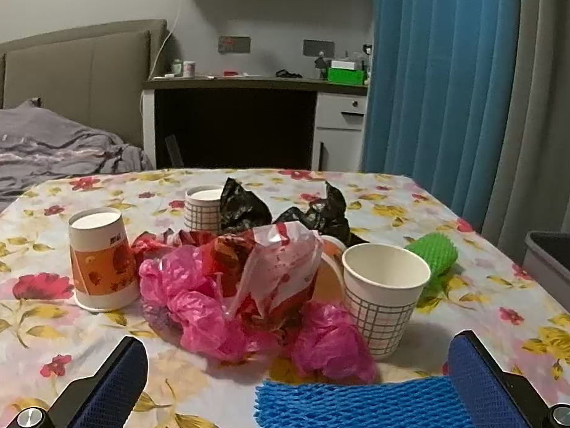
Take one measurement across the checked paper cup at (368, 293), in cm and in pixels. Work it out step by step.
True span ≈ 5.7 cm
Endpoints: (343, 282), (412, 314)
Span in pixels = √((412 - 343)² + (314 - 282)²) = 76 px
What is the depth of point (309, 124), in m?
1.539
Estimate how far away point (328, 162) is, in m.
1.572
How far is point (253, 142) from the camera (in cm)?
166.7
